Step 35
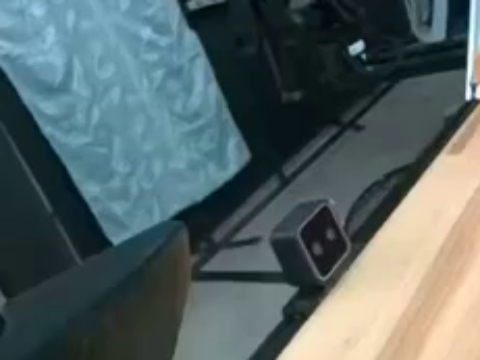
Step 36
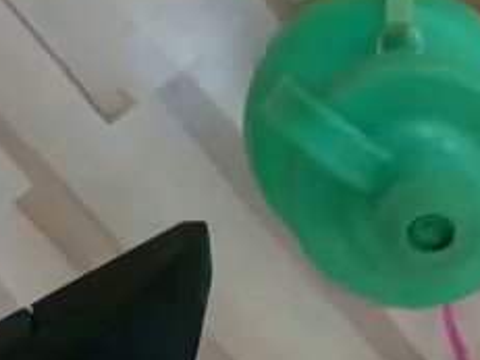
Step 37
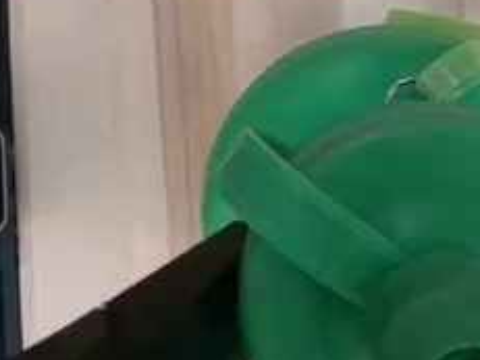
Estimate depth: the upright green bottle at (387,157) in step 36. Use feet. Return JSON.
{"estimate_ft": 0.4}
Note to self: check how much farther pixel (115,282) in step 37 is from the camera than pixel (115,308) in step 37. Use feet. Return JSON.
{"estimate_ft": 0.7}
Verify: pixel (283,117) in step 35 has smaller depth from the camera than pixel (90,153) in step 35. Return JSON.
{"estimate": false}
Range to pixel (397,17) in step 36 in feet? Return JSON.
{"estimate_ft": 0.5}
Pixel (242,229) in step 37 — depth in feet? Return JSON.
{"estimate_ft": 0.3}
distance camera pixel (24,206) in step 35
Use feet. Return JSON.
{"estimate_ft": 7.5}
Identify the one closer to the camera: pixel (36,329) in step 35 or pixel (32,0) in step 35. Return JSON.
{"estimate": "pixel (36,329) in step 35"}
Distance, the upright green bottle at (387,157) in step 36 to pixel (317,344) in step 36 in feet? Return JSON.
{"estimate_ft": 0.8}
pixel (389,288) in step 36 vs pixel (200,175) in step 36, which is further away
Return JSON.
{"estimate": "pixel (200,175) in step 36"}
